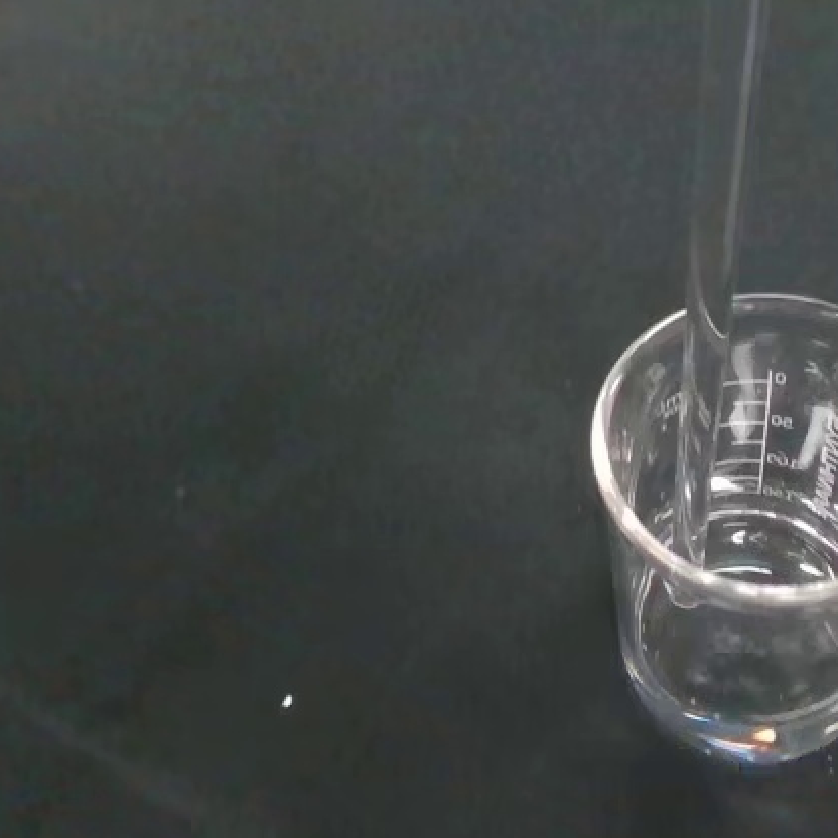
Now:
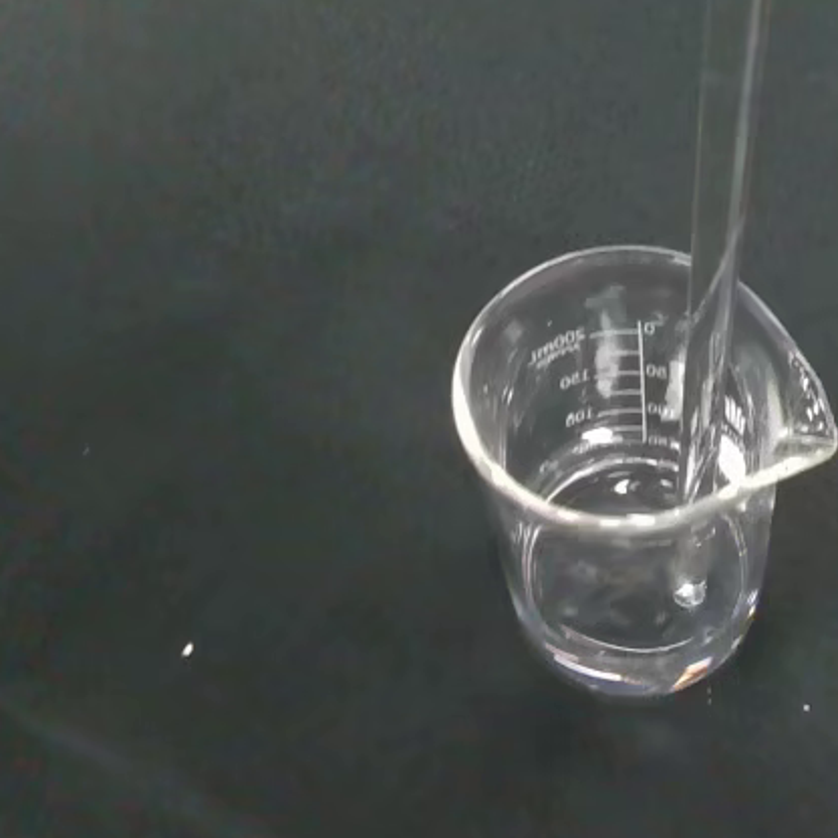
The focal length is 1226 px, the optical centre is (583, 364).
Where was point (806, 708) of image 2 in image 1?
out of view
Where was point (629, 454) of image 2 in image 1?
[749, 505]
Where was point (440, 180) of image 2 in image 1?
[533, 215]
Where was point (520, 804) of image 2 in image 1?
out of view
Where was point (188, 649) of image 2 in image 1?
[287, 701]
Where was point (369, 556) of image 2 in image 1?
[471, 606]
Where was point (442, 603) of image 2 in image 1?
[547, 656]
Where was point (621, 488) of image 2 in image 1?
[738, 538]
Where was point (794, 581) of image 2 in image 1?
out of view
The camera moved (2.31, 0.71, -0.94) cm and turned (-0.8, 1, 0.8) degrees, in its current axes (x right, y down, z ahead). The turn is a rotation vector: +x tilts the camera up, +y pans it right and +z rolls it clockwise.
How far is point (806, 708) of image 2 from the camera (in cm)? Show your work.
In image 1: out of view, so can't triangulate
Depth ~ 29.9 cm
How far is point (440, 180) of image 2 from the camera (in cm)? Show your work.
In image 1: (533, 215)
Lens distortion: small
Corrected for the turn = (533, 215) rotated by (0.8, -1, -0.8) degrees = (509, 198)
Parallax in x = 509 - 440 = 69 px
Pixels from centre = 509 - 583 = -74 px
Depth = (focal length * move right - pixels from centre * move ahead) / parallax = (1226 * 2.31 - (-74) * (-0.94)) / 69 = (2832.06 - 69.56) / 69 = 2762.5 / 69 = 40.0 cm
